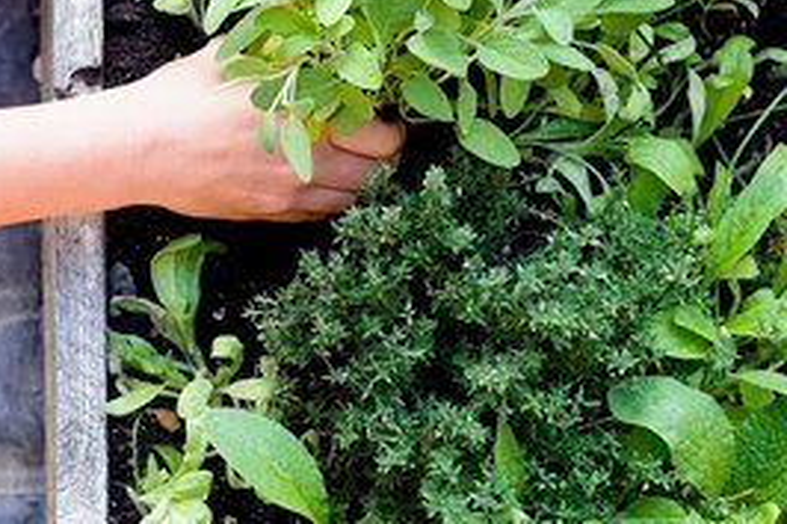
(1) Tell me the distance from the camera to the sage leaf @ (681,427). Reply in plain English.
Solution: About 1.5 m.
